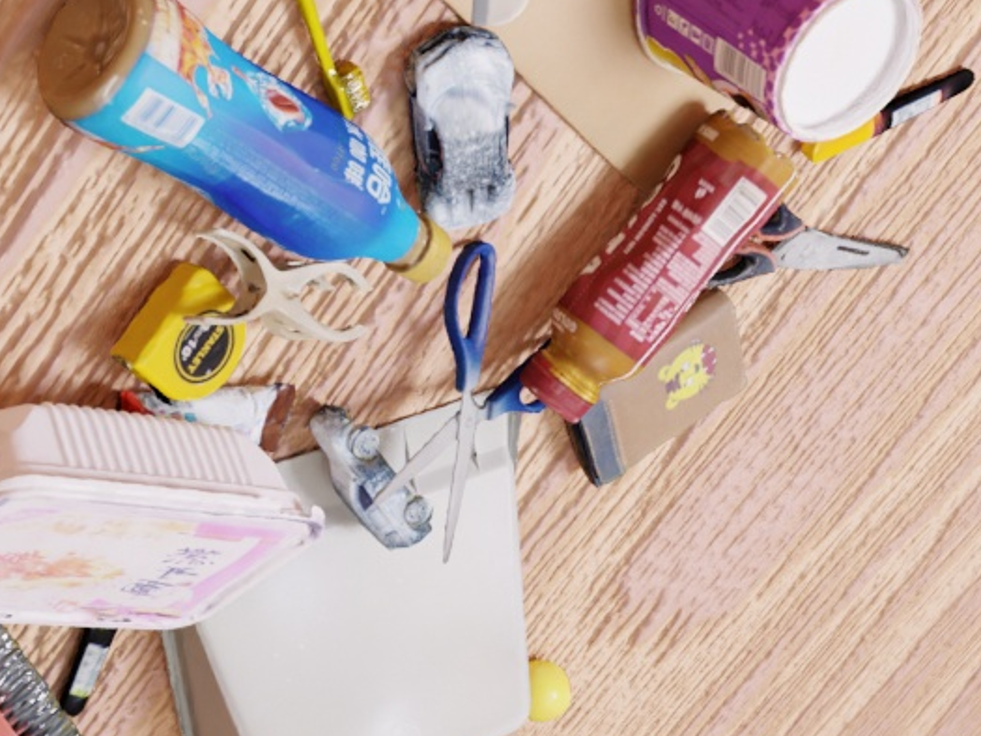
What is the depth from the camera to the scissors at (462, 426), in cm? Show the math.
Opposite edges: (483, 240), (396, 499)
Real size across the line of sight ≈ 14.2 cm
Size in pixels = √((483 - 396)² + (499 - 240)²) = 273 px
Focal length ≈ 1710 px
Depth = focal length · real size / size in pixels = 1710 · 14.2 / 273 = 88.9 cm
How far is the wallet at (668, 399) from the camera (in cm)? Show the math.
Opposite edges: (585, 470), (739, 326)
Real size across the line of sight ≈ 12.3 cm
Size in pixels = √((739 - 585)² + (470 - 326)²) = 211 px
Depth = focal length · real size / size in pixels = 1710 · 12.3 / 211 = 99.7 cm
